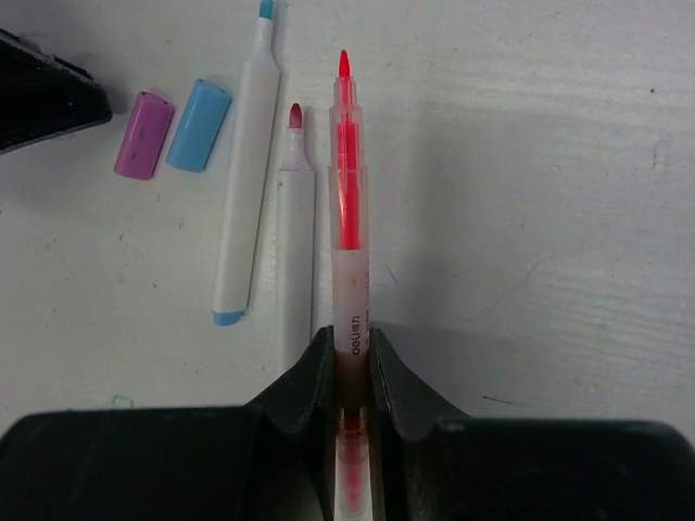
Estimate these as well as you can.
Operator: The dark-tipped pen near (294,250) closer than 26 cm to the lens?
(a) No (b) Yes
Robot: (b) Yes
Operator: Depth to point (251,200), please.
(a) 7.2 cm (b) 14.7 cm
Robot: (b) 14.7 cm
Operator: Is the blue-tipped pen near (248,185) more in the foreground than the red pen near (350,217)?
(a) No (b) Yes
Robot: (a) No
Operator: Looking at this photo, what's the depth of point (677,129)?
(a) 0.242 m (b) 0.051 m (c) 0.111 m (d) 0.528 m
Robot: (c) 0.111 m
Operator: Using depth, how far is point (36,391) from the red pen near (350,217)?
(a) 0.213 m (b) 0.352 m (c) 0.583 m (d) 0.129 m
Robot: (a) 0.213 m
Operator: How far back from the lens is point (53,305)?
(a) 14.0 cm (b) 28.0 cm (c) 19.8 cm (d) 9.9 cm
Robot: (c) 19.8 cm
